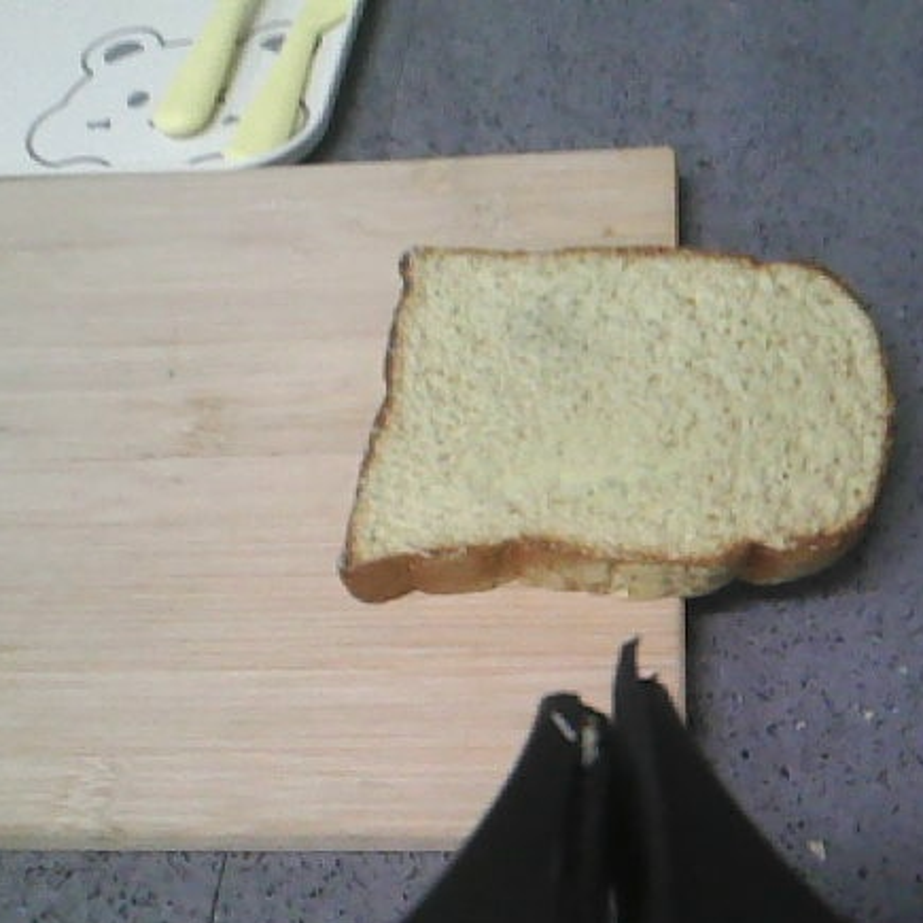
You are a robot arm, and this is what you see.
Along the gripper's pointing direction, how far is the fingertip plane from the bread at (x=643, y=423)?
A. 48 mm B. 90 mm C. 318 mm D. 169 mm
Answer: D
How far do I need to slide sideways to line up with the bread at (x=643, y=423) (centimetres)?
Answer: right by 1.1 cm
